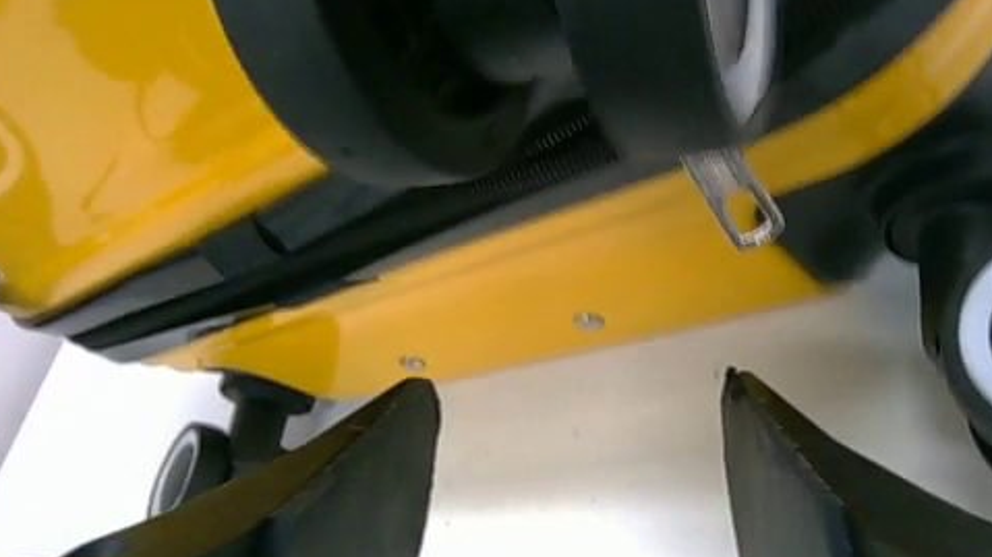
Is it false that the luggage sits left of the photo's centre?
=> No
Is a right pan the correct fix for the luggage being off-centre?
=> No
